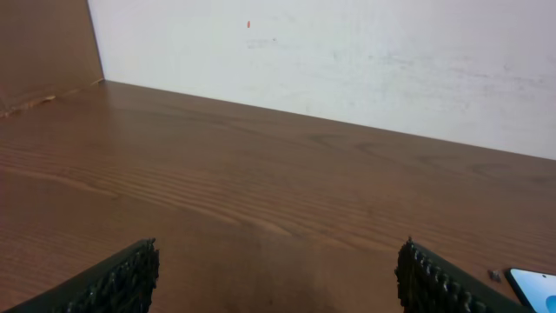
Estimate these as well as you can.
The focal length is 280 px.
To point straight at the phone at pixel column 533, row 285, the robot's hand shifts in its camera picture down.
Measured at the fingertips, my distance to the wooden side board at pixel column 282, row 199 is 28.0 cm.
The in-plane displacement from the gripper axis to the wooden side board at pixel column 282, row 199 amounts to 0.4 cm right and 14.3 cm down.
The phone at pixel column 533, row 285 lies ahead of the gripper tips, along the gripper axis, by 13.1 cm.
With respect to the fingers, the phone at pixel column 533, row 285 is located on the right.
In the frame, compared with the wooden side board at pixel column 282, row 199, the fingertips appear lower.
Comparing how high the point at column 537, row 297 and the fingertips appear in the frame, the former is lower.
